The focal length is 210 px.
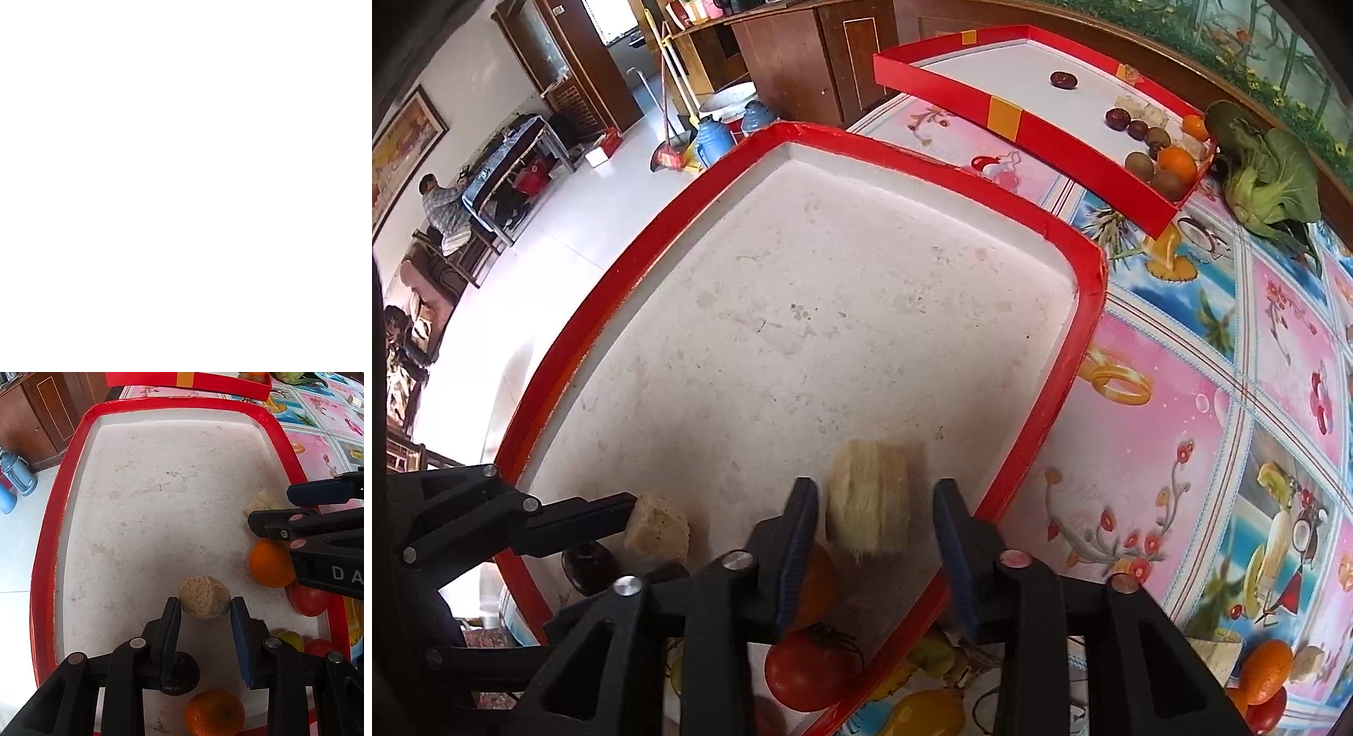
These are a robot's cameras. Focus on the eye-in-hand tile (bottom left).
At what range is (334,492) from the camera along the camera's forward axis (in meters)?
0.11

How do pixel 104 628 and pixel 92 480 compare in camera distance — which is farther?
pixel 92 480

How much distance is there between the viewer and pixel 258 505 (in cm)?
14.1

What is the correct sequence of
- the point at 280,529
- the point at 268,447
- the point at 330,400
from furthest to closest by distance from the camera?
the point at 330,400, the point at 268,447, the point at 280,529

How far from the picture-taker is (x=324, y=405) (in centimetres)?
24.6

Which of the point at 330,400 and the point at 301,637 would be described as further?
the point at 330,400

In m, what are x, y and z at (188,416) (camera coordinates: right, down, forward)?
(0.004, -0.155, 0.201)

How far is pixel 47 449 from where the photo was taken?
3.564 ft

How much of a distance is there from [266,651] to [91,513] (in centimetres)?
15.8

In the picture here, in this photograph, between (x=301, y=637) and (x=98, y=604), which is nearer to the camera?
(x=301, y=637)

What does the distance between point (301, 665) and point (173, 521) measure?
0.13 meters

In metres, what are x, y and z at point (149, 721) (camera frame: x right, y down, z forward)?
(-0.026, 0.113, 0.108)

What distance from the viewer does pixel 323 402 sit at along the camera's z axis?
0.25m

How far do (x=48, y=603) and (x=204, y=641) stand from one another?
0.11 m

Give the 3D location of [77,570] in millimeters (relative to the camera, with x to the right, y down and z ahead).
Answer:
(-79, 13, 144)

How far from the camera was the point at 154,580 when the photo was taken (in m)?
0.14

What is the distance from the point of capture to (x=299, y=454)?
19.6 centimetres

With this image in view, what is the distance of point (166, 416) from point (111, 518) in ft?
0.45

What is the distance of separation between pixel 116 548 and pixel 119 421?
15.5 cm

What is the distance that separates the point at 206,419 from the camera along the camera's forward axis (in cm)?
20.4

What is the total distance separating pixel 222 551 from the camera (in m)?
0.15

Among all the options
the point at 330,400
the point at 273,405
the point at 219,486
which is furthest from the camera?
the point at 330,400

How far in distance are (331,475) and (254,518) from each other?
15.2 centimetres
